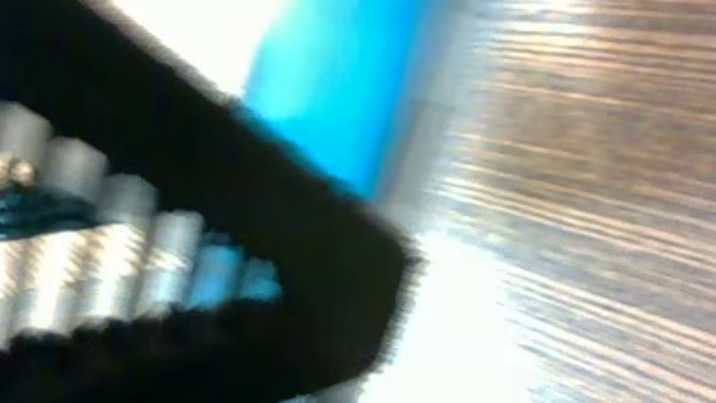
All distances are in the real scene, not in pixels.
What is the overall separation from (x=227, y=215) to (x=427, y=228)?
14.3 centimetres

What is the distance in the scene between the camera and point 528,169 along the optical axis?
16.9cm

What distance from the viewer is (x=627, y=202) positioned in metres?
0.157

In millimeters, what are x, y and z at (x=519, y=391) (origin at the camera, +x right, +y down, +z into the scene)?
(45, 55, 179)

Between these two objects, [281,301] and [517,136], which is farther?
[517,136]

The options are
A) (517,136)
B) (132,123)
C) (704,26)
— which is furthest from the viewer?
(517,136)

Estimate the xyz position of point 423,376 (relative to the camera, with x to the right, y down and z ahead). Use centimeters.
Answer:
(2.0, 5.6, 19.6)

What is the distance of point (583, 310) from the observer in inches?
6.54

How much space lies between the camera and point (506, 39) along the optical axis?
0.168 metres

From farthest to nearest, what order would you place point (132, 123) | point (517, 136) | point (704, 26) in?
point (517, 136), point (704, 26), point (132, 123)

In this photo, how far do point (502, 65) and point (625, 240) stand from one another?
0.055 m

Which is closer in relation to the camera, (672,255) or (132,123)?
(132,123)

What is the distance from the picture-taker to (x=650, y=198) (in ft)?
0.506

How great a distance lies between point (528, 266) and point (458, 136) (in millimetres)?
41

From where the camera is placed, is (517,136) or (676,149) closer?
(676,149)

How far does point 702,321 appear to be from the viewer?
15.2 centimetres

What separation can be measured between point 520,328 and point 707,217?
5.4cm

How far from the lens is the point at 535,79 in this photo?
0.165 metres

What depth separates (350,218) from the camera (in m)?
0.056

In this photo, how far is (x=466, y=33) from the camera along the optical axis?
6.85 inches

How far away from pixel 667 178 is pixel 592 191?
16mm

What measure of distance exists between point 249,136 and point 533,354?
0.147 metres

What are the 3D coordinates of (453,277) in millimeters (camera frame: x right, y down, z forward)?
(28, 23, 186)
